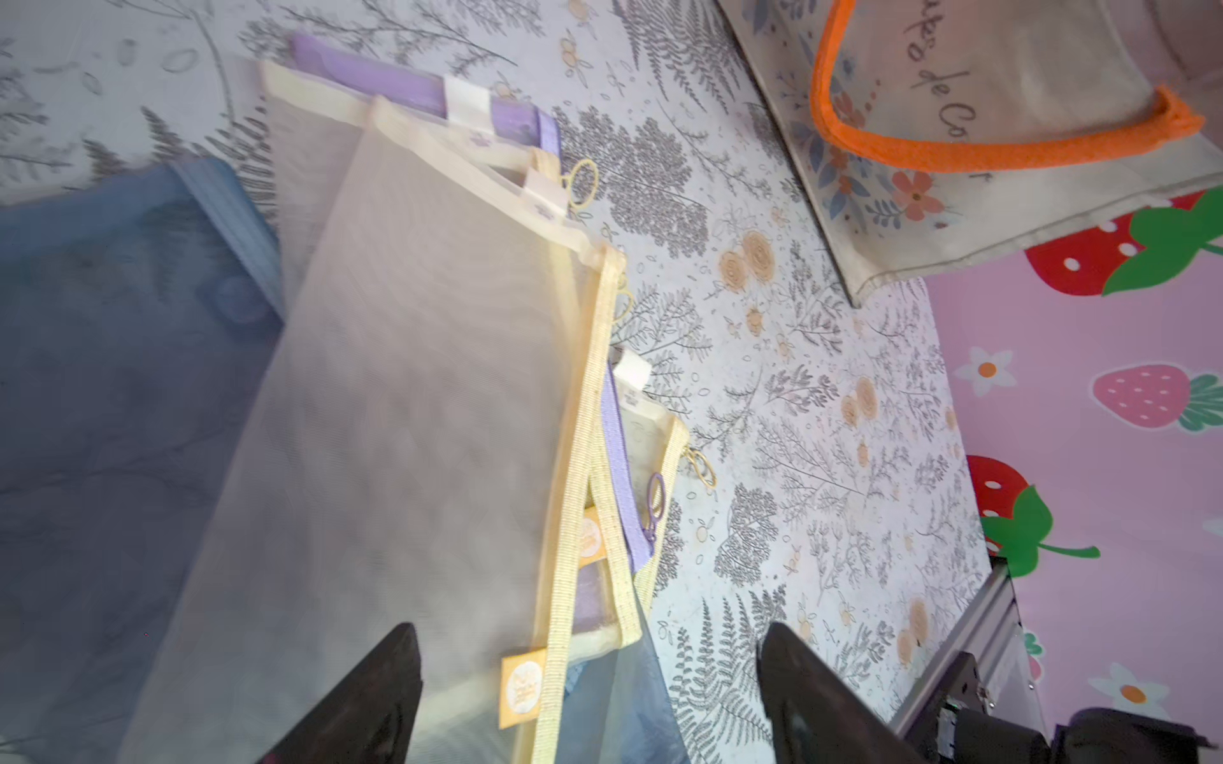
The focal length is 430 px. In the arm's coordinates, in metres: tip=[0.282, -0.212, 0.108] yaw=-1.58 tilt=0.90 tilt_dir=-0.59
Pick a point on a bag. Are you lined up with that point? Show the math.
Bag: at (401, 505)
Going straight down, the gripper lands at: (462, 581)
Gap right in the picture ≈ -0.025 m
Gap up in the picture ≈ 0.028 m
Picture right, in the arm's axes = (cos(yaw), sin(yaw)) = (cos(-1.58), sin(-1.58)) = (-0.009, -1.000)
Picture up, in the arm's axes = (-sin(yaw), cos(yaw)) = (1.000, -0.009)
Move = gap right × picture right + gap up × picture up = -0.025 × (-0.009, -1.000) + 0.028 × (1.000, -0.009) = (0.028, 0.025) m
New position = tip + move = (0.282, -0.212) + (0.028, 0.025) = (0.310, -0.187) m
Distance to move = √(0.028² + 0.025²) = 0.038 m
Lined up (within 0.02 m)? 0.038 ≥ 0.02, so no
